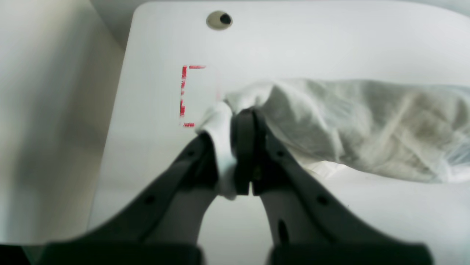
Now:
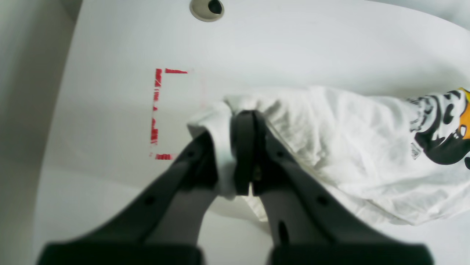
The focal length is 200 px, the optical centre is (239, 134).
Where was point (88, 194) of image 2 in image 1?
[137, 152]
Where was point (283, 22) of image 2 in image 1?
[280, 25]
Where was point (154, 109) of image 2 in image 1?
[181, 93]
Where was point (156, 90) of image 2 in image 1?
[183, 81]
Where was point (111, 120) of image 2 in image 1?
[151, 103]
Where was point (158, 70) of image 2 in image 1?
[184, 67]
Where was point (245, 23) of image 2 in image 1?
[249, 28]
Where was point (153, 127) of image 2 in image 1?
[181, 105]
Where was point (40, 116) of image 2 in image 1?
[96, 113]
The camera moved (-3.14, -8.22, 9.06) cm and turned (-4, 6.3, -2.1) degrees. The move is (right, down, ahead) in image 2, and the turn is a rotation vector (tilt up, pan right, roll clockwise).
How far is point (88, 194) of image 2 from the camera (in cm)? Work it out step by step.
Match in image 1: (137, 152)
Lens distortion: small
With the camera's turn undone = (137, 152) rotated by (4, -6.3, 2.1) degrees = (108, 134)
Shift in y = 134 - 194 = -60 px
Pixels from centre = 134 - 134 = 0 px
Depth = (focal length * move down - pixels from centre * move ahead) / shift = (200 * (-8.22) - 0 * 9.06) / (-60) = (-1644 - 0) / (-60) = -1644 / (-60) = 27.4 cm
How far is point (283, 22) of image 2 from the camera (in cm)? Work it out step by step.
Match in image 1: (280, 25)
Lens distortion: small
With the camera's turn undone = (280, 25) rotated by (4, -6.3, 2.1) degrees = (263, 10)
Shift in x = 263 - 283 = -20 px
Pixels from centre = 263 - 239 = 24 px
Depth = (focal length * move right - pixels from centre * move ahead) / shift = (200 * (-3.14) - 24 * 9.06) / (-20) = (-628 - 217.44) / (-20) = -845.44 / (-20) = 42.3 cm
